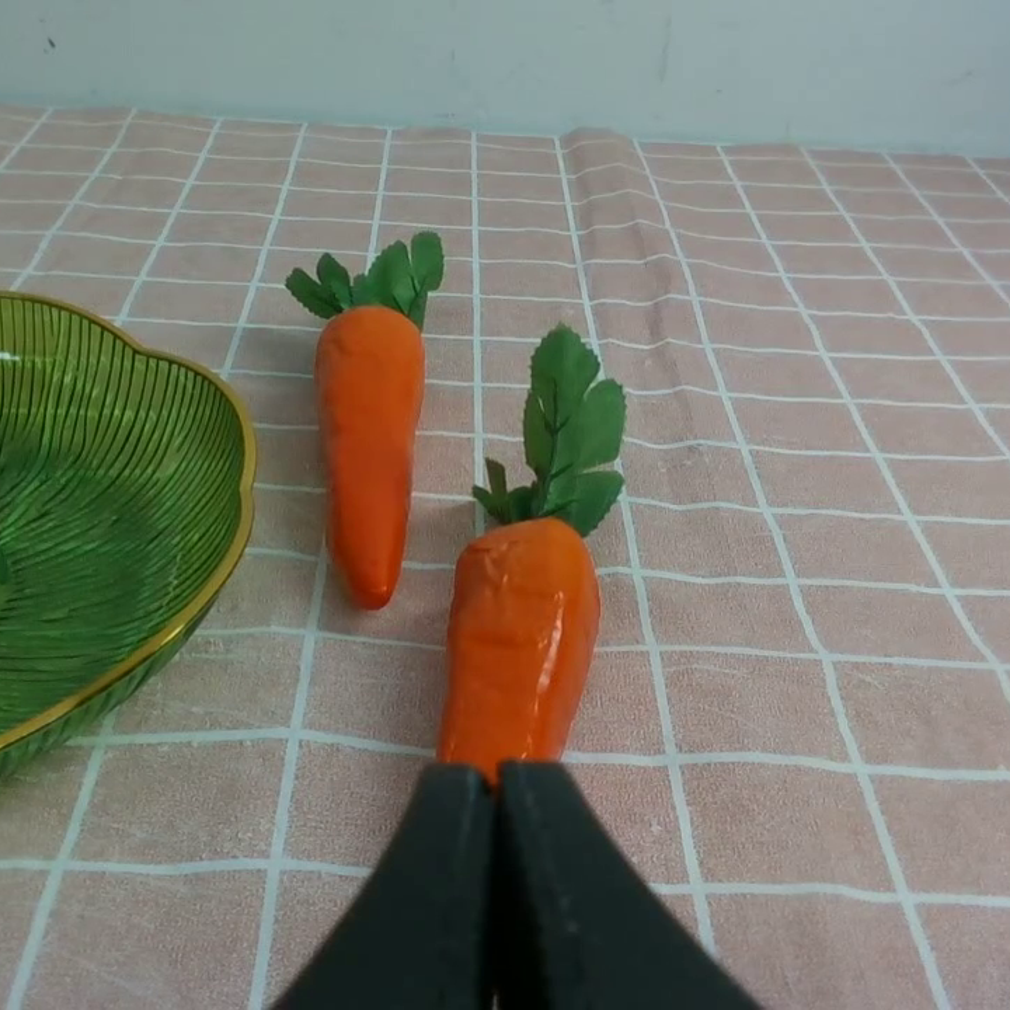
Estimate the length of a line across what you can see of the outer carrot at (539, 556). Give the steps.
Real span ≈ 3.3 cm
Opposite edges: (469, 545), (592, 565)
Span in pixels = √((592 - 469)² + (565 - 545)²) = 125 px
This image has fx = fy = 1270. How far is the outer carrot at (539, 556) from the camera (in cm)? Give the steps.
Depth = focal length · real span / span in pixels = 1270 · 3.3 / 125 = 33.5 cm
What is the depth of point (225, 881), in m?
0.279
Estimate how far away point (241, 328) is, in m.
0.505
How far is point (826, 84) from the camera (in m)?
0.718
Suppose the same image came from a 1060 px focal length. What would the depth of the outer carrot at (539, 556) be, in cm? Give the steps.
Depth = focal length · real span / span in pixels = 1060 · 3.3 / 125 = 28.0 cm
